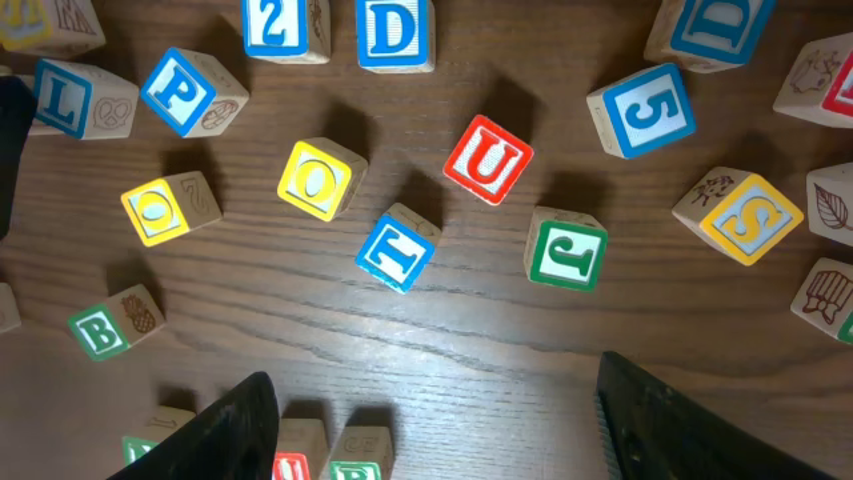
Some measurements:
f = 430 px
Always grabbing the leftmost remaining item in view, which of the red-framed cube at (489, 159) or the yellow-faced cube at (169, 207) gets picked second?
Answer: The red-framed cube
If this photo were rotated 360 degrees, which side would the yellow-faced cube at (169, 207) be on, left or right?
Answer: Left
